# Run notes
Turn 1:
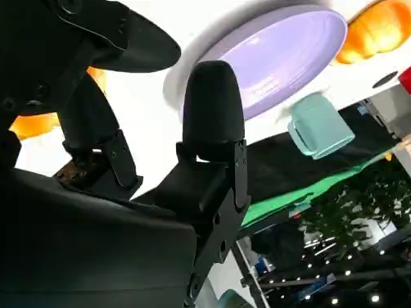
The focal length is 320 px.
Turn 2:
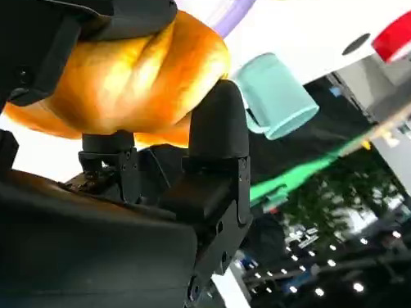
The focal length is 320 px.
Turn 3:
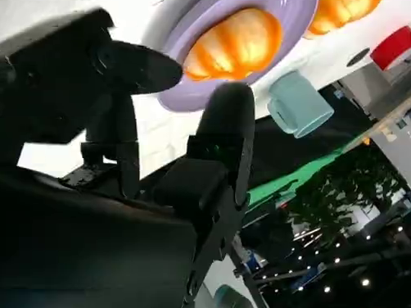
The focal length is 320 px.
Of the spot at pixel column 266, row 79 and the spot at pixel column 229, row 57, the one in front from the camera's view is the spot at pixel column 229, row 57.
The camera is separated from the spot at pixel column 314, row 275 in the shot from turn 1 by 4.7m.
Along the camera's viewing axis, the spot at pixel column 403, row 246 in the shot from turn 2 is 4.1m out.
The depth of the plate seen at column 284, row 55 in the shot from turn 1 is 0.4m.
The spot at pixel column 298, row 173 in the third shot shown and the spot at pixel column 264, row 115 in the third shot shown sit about 0.5m from each other.
